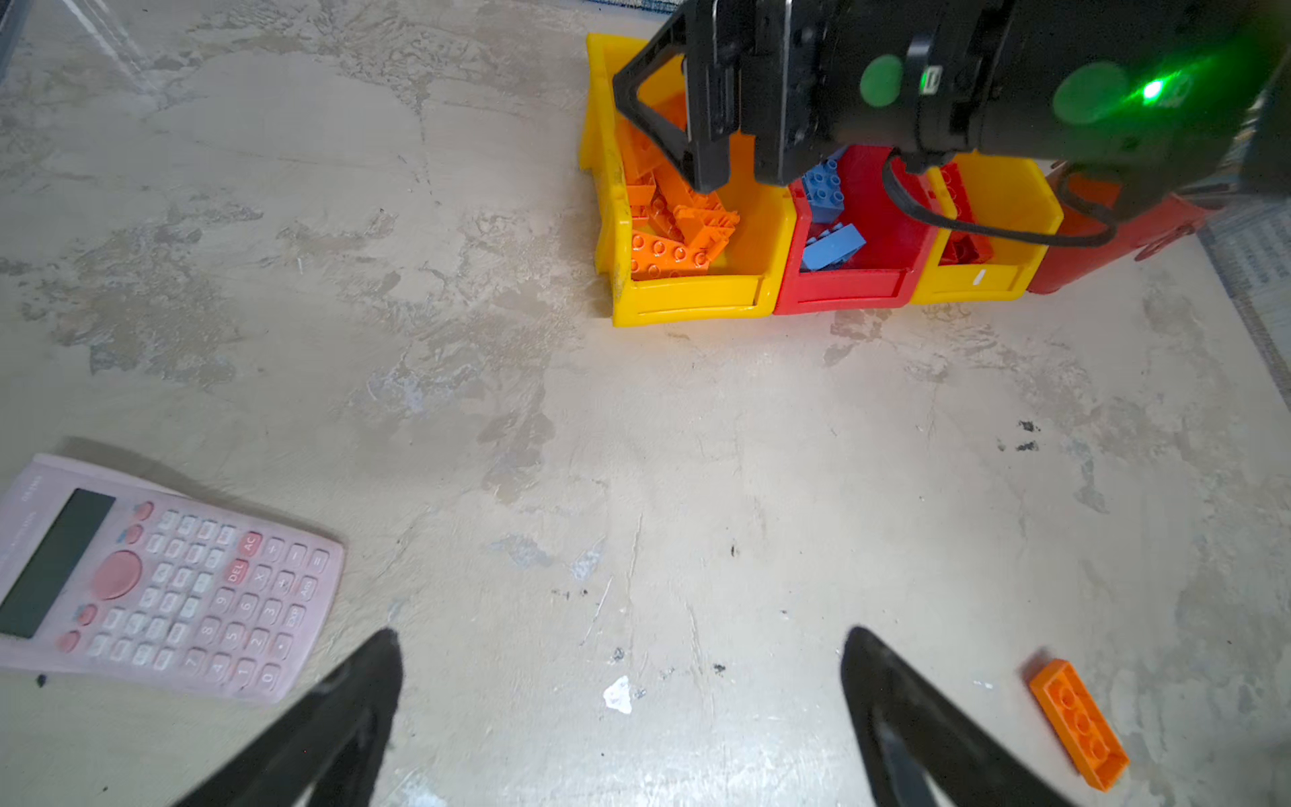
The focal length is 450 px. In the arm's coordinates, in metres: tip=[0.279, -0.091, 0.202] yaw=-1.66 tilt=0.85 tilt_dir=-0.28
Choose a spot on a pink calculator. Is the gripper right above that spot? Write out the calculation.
Pink calculator: pixel (159, 590)
Where the gripper would land: (550, 600)
Gap right in the image ≈ -0.189 m
Gap up in the image ≈ 0.008 m
Image right, in the arm's axes = (cos(yaw), sin(yaw)) = (cos(-1.66), sin(-1.66)) = (-0.089, -0.996)
Image up, in the arm's axes = (-sin(yaw), cos(yaw)) = (0.996, -0.089)
Move = gap right × image right + gap up × image up = -0.189 × (-0.089, -0.996) + 0.008 × (0.996, -0.089) = (0.025, 0.188) m
Goal = tip + move = (0.279, -0.091) + (0.025, 0.188) = (0.304, 0.097) m
Length of the move = √(0.025² + 0.188²) = 0.190 m
Lined up (within 0.02 m)? 0.190 ≥ 0.02, so no
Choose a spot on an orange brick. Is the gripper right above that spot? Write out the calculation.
Orange brick: pixel (1073, 713)
Where the gripper would land: (550, 600)
Gap right in the image ≈ 0.351 m
Gap up in the image ≈ -0.071 m
Image right, in the arm's axes = (cos(yaw), sin(yaw)) = (cos(-1.66), sin(-1.66)) = (-0.089, -0.996)
Image up, in the arm's axes = (-sin(yaw), cos(yaw)) = (0.996, -0.089)
Move = gap right × image right + gap up × image up = 0.351 × (-0.089, -0.996) + (-0.071) × (0.996, -0.089) = (-0.102, -0.343) m
Goal = tip + move = (0.279, -0.091) + (-0.102, -0.343) = (0.177, -0.434) m
Length of the move = √((-0.102)² + (-0.343)²) = 0.358 m
Lined up (within 0.02 m)? 0.358 ≥ 0.02, so no
